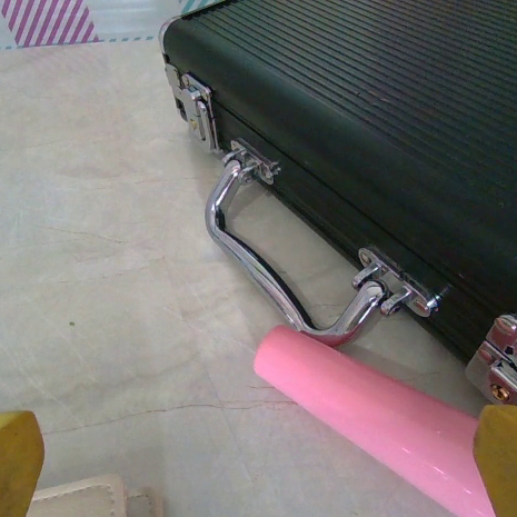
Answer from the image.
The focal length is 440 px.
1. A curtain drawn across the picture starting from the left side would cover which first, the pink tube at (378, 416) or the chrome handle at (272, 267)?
the chrome handle
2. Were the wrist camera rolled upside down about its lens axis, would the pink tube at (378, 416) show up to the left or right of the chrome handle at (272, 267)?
left
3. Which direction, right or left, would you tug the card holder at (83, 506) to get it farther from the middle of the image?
left
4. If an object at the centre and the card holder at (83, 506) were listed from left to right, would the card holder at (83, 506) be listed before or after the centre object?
before
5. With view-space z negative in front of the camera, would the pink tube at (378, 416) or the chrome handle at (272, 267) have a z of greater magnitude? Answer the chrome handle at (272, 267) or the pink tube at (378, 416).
the chrome handle
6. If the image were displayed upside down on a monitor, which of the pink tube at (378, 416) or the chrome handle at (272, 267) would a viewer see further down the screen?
the chrome handle
